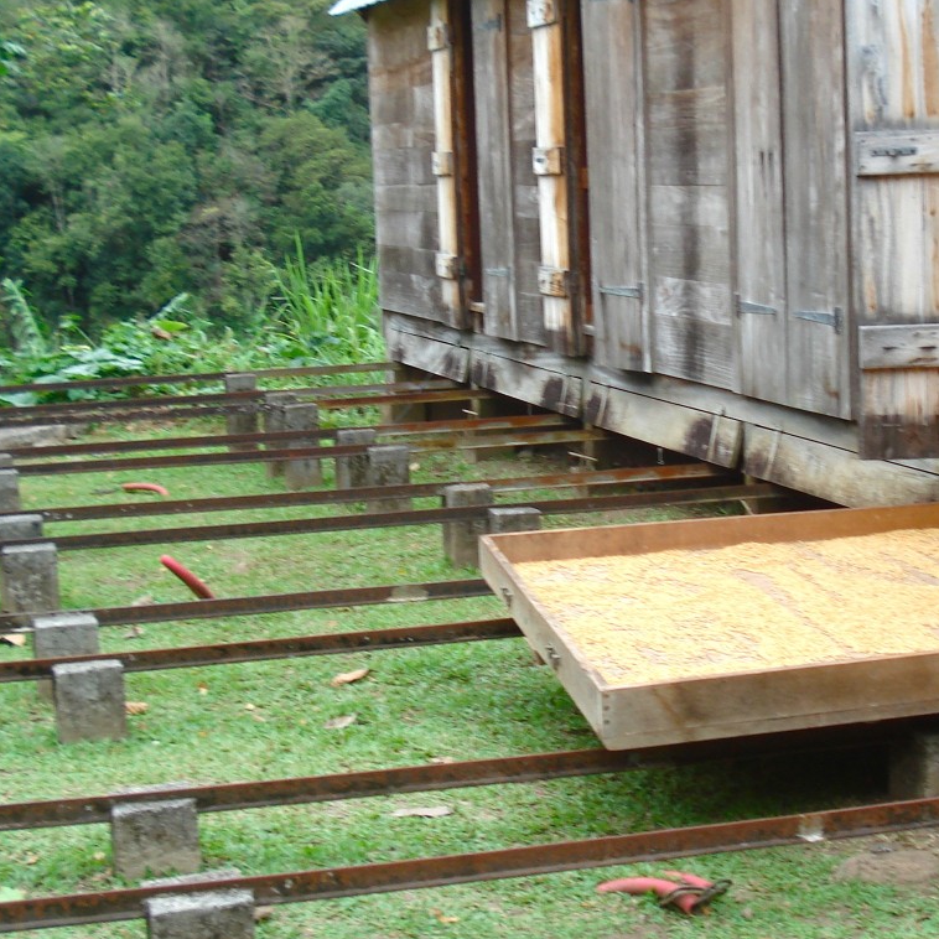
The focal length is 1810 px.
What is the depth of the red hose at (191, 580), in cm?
720.9
